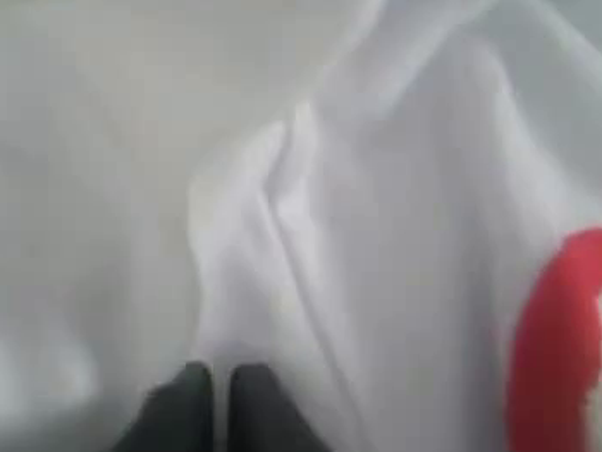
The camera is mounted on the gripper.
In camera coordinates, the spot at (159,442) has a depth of 8.8 centimetres.
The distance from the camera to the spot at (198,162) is 13.4 centimetres.
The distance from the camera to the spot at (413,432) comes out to 13.6 centimetres.
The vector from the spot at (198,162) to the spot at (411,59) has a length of 4.8 centimetres.
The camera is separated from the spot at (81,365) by 12.1 centimetres.
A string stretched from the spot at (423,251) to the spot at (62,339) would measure 6.2 centimetres.
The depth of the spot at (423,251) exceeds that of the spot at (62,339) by 2.4 centimetres.
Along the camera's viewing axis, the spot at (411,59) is 15.7 centimetres out.
